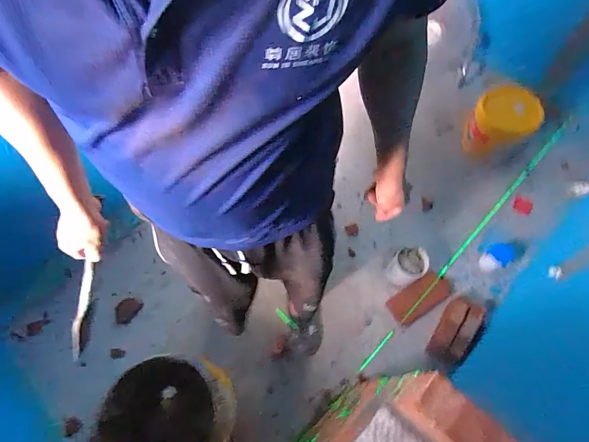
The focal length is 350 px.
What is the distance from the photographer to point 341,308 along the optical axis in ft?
4.315

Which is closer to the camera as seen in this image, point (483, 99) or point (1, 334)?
point (1, 334)

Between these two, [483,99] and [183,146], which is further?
[483,99]

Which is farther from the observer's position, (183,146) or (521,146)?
(521,146)

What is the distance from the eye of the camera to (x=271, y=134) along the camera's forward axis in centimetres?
30.9

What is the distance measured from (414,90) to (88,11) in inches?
16.61

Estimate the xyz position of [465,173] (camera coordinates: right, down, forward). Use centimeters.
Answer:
(74.1, -20.5, 150.7)

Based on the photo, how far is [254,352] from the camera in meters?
1.219

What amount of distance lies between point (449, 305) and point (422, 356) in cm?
21.0

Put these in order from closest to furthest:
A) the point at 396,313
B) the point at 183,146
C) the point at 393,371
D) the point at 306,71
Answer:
the point at 306,71
the point at 183,146
the point at 393,371
the point at 396,313

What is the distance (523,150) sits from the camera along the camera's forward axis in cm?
141.4

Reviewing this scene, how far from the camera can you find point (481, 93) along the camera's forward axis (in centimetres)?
147.1

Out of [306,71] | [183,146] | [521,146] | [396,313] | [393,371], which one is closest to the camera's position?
[306,71]

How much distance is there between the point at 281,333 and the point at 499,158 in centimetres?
114.7

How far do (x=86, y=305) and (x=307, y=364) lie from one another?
78.5 cm

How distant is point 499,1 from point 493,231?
962mm

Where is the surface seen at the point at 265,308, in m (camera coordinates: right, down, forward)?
(-0.107, 0.322, 1.278)

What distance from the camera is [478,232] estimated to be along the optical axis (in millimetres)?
1413

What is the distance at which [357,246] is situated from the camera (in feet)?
4.651

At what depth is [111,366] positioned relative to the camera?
125.6cm

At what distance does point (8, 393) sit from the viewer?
1.116 metres

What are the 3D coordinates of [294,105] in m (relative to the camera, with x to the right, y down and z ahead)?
(0.000, -0.094, 0.285)

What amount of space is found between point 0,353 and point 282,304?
961 millimetres
